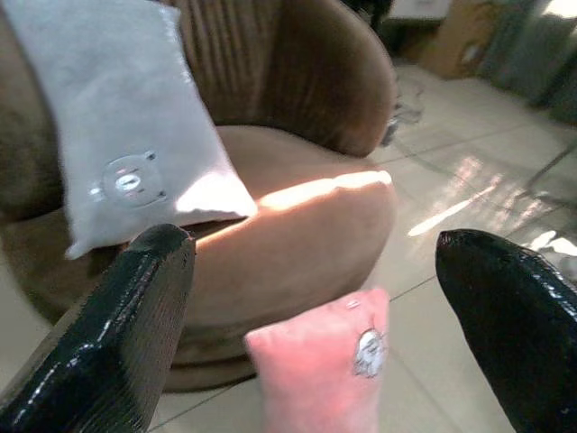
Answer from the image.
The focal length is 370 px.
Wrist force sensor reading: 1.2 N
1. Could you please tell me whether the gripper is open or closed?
The gripper is open.
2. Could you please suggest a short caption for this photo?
Two cushions by a brown armchair
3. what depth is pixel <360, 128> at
About 0.856 meters
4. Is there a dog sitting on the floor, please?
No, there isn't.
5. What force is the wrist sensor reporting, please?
The wrist force sensor is reporting 1.2 N.
